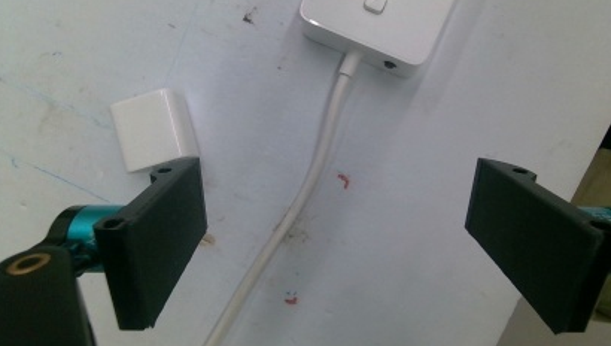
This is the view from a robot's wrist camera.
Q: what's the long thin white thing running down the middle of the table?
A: it's a white cable.
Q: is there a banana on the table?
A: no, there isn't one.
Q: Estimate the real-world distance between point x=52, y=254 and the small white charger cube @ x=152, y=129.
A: Around 17.0 cm, point to point.
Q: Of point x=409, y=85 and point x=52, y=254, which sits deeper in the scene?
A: Point x=409, y=85 is the more distant one.
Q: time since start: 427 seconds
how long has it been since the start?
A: it's been 427 seconds since the start.
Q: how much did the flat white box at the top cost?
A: can't tell from the photo.
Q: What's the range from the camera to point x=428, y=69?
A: The depth is 22.1 cm.
